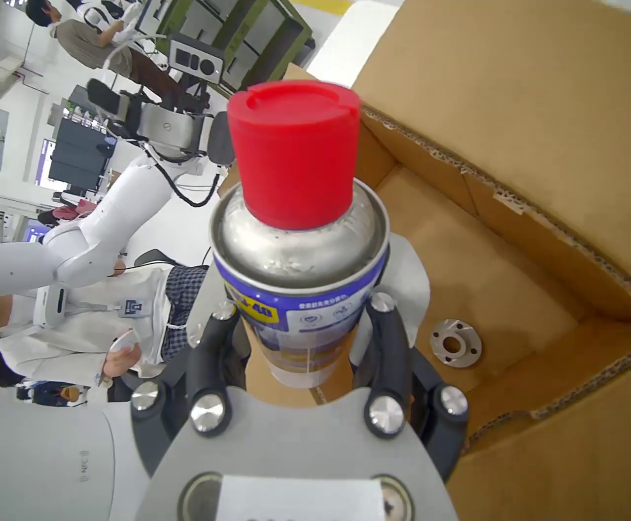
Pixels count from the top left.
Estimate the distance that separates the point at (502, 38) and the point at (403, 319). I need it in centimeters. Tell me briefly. About 20.4 cm, straight-line.
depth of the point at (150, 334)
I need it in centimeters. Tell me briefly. Roughly 85.5 cm from the viewpoint.
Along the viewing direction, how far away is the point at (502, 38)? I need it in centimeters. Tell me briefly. I'd say 14.0 cm.
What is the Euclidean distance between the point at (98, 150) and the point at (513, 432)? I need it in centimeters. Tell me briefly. I'd say 592.5 cm.
